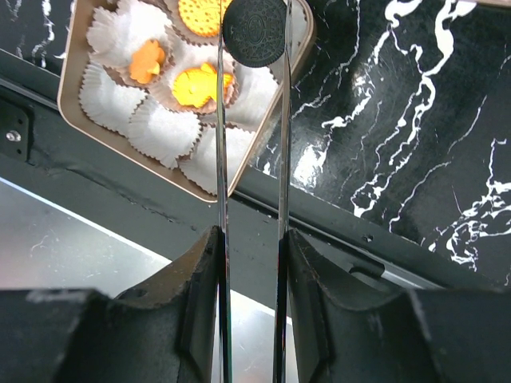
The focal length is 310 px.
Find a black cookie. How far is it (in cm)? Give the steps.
Position in the image: (254, 36)
Edge pixels: (223, 33), (284, 33)
Span in the image = 284 - 223 = 61 px
Real span ≈ 3.8 cm
Distance from the camera = focal length × real span / span in the image = 310 × 3.8 / 61 = 19.3 cm
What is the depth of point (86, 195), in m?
0.391
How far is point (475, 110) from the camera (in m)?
0.267
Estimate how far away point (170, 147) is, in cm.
32.1
